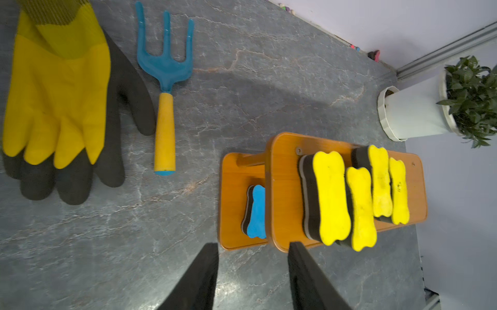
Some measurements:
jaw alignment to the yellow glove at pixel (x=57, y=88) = 204 millimeters left, 62 millimeters up
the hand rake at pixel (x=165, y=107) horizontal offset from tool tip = 111 millimeters left
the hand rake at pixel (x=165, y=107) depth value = 229 millimeters
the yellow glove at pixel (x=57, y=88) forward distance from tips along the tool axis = 130 millimeters
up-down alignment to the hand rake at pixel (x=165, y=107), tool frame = 35 millimeters up
